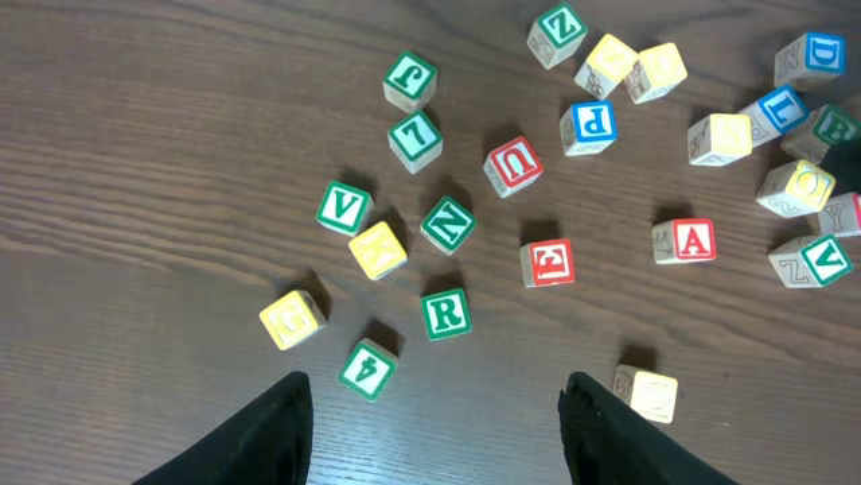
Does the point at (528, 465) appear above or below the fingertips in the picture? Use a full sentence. The point at (528, 465) appears below the fingertips in the picture.
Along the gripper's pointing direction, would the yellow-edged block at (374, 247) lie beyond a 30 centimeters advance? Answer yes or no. No.
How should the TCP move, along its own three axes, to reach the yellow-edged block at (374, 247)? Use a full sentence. Using the gripper's own axes, the move from the fingertips to the yellow-edged block at (374, 247) is 4.0 centimeters to the left, 6.3 centimeters down and 19.8 centimeters forward.
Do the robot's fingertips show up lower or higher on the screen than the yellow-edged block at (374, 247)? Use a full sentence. In the frame, the robot's fingertips appear lower than the yellow-edged block at (374, 247).
